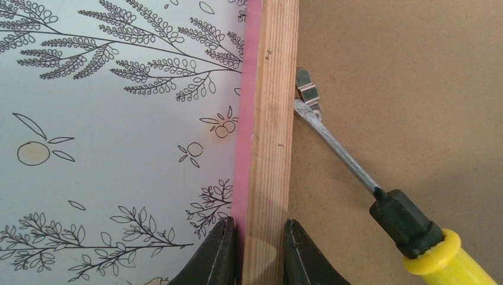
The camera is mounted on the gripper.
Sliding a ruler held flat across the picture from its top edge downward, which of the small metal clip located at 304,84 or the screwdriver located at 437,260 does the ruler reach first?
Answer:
the small metal clip
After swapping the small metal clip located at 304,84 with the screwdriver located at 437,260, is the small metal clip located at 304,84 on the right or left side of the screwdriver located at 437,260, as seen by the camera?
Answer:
right
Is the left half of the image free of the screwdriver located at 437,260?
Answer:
yes
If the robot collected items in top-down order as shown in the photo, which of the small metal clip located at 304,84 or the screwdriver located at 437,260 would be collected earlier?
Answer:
the small metal clip
